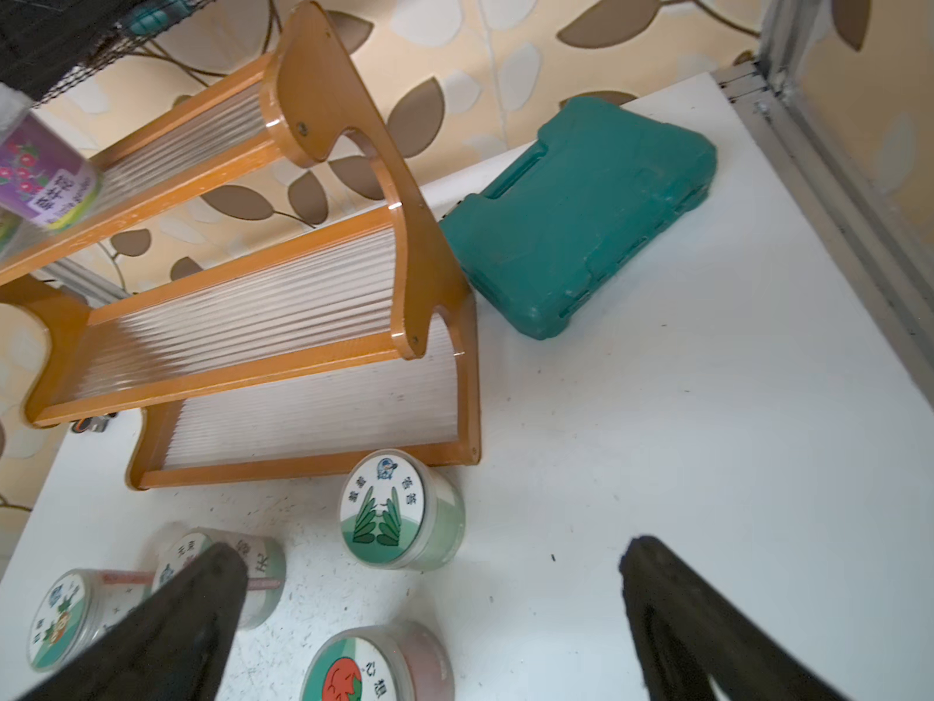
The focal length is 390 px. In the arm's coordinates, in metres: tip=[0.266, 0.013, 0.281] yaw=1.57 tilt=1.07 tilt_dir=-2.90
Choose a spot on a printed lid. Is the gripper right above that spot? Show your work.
Printed lid: at (382, 495)
Where the gripper would land: (567, 594)
Gap right in the picture ≈ -0.121 m
Gap up in the picture ≈ 0.062 m
Picture right, in the arm's axes = (cos(yaw), sin(yaw)) = (cos(1.57), sin(1.57)) = (0.001, 1.000)
Picture up, in the arm's axes = (-sin(yaw), cos(yaw)) = (-1.000, 0.001)
Move = gap right × picture right + gap up × picture up = -0.121 × (0.001, 1.000) + 0.062 × (-1.000, 0.001) = (-0.062, -0.121) m
New position = tip + move = (0.266, 0.013) + (-0.062, -0.121) = (0.204, -0.108) m
Distance to move = √((-0.062)² + (-0.121)²) = 0.136 m
Lined up (within 0.02 m)? 0.136 ≥ 0.02, so no
